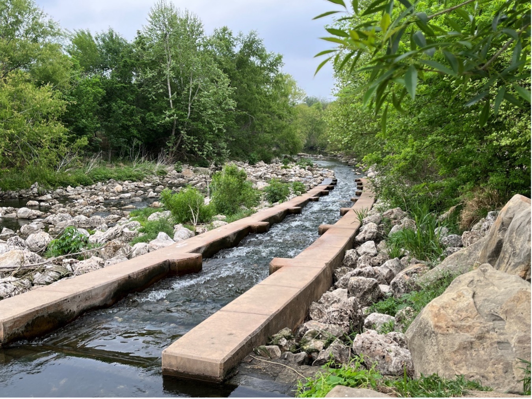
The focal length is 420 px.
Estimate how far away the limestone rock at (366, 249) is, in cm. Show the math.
Opposite edges: (355, 248), (376, 248)
Real size ≈ 33.4 cm
Size in the image = 376 - 355 = 21 px
Distance from the camera = focal length × real size / size in the image = 420 × 33.4 / 21 = 668.0 cm
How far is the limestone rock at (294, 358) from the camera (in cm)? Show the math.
Opposite edges: (280, 357), (308, 358)
Real size ≈ 22.8 cm
Size in the image = √((308 - 280)² + (358 - 357)²) = 28 px
Distance from the camera = focal length × real size / size in the image = 420 × 22.8 / 28 = 342.0 cm
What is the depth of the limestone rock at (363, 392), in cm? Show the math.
Opposite edges: (324, 396), (393, 396)
Real size ≈ 38.6 cm
Size in the image = 393 - 324 = 69 px
Distance from the camera = focal length × real size / size in the image = 420 × 38.6 / 69 = 235.0 cm
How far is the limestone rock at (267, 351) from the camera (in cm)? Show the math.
Opposite edges: (253, 351), (281, 351)
Real size ≈ 23.0 cm
Size in the image = 281 - 253 = 28 px
Distance from the camera = focal length × real size / size in the image = 420 × 23.0 / 28 = 345.0 cm
